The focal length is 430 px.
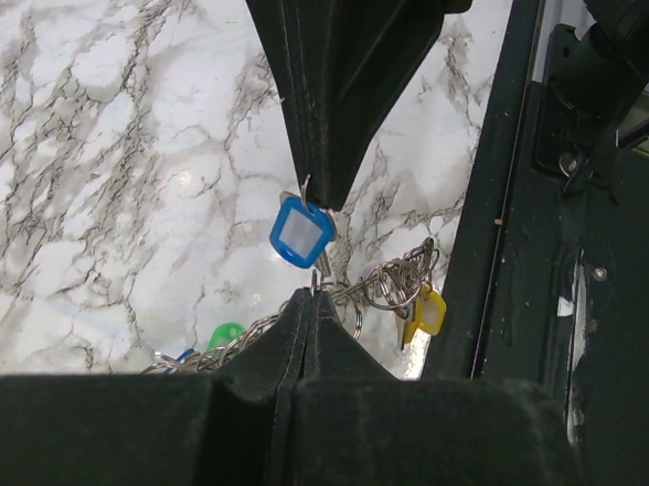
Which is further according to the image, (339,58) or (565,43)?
(565,43)

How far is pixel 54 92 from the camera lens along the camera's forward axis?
1.182 ft

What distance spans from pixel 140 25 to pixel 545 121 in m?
0.383

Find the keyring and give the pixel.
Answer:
[384, 280]

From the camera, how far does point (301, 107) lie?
0.134 metres

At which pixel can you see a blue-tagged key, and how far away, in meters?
(301, 234), 0.163 meters

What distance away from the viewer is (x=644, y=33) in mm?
296

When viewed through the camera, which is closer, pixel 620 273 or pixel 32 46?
pixel 620 273

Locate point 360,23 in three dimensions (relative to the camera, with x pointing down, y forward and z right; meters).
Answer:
(-0.067, 0.131, 0.011)

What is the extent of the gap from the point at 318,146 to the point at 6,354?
25.6cm

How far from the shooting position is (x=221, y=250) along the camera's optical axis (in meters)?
0.311

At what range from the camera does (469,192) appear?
0.358m

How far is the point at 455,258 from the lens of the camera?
1.077 ft

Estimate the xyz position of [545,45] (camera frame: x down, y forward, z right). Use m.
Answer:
(-0.207, 0.447, 0.232)

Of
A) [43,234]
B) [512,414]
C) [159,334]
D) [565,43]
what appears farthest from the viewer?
[565,43]

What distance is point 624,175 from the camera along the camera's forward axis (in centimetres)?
37.2

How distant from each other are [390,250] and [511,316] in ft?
0.328

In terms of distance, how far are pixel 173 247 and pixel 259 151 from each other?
105mm

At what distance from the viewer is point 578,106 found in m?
0.383

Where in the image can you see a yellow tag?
[428, 311]
